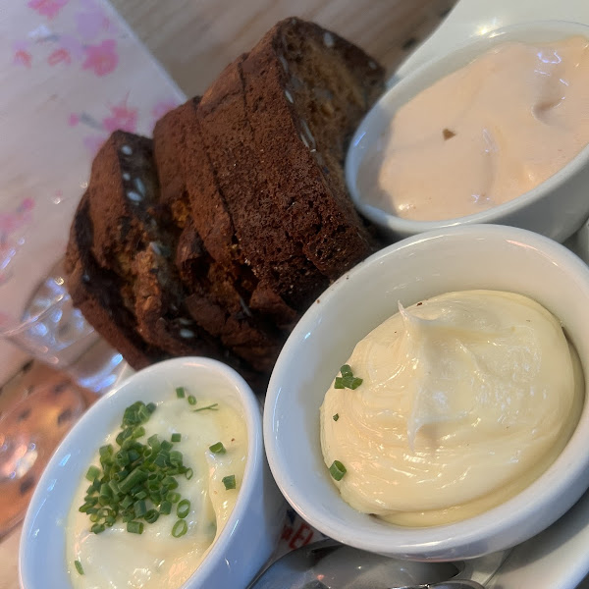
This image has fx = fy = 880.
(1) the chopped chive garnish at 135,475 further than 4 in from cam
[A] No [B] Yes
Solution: B
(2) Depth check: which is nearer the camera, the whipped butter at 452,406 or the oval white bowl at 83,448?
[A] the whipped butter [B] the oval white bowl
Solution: A
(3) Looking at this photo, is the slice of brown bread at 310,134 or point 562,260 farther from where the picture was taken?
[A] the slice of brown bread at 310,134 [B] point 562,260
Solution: A
